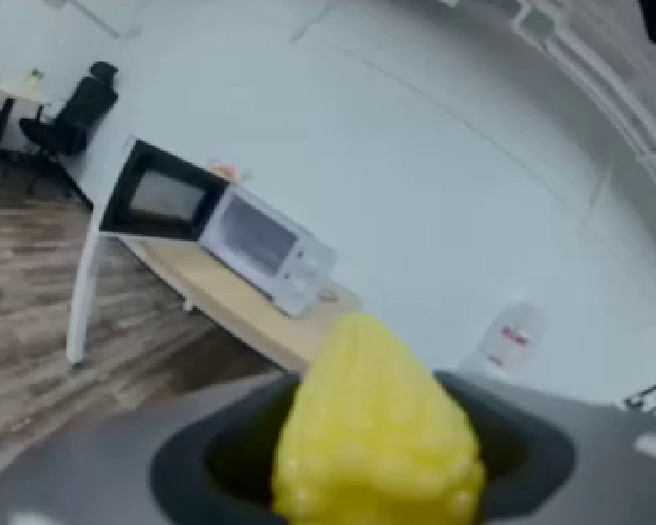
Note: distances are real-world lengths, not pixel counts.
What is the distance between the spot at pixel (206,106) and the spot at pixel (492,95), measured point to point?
210 cm
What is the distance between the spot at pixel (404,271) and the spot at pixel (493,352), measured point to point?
79 cm
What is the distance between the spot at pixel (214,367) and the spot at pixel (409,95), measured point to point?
210 cm
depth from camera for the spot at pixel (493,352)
136 cm
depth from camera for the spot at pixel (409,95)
144 cm
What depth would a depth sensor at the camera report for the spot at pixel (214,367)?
139 cm
